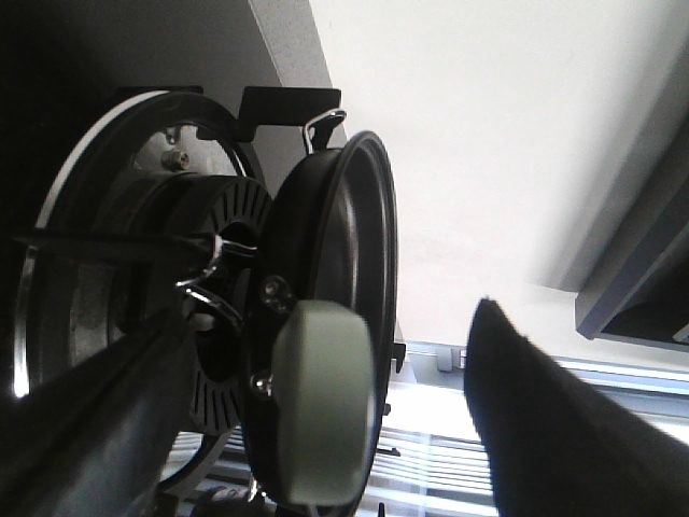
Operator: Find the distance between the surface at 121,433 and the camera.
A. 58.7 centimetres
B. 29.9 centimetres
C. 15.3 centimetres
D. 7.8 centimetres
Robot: D
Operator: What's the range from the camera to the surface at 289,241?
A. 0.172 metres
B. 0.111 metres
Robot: A
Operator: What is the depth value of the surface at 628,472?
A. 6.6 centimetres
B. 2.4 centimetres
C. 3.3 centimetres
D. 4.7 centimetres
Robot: A
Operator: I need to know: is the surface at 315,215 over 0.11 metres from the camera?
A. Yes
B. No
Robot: A
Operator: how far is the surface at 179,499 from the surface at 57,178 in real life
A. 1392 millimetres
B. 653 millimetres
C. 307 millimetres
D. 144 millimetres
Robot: D
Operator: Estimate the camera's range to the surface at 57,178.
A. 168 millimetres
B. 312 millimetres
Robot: A
